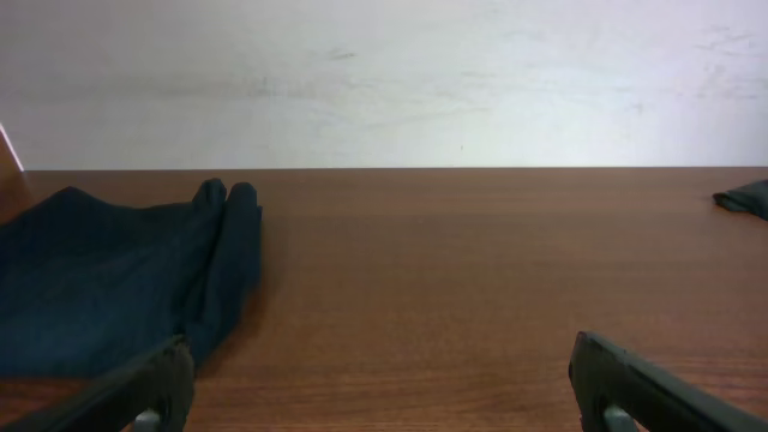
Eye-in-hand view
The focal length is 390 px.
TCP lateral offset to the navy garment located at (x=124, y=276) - 21 cm left
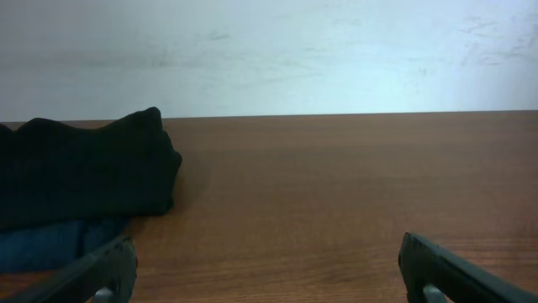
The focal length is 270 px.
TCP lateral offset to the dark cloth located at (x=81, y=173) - 24 cm left
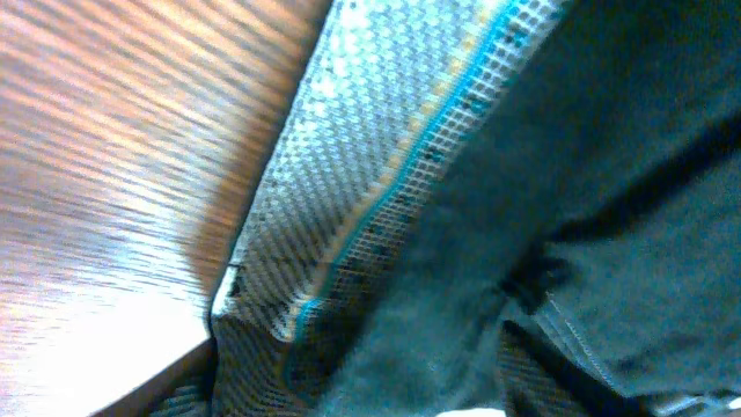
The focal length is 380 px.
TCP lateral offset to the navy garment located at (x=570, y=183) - 5 cm right
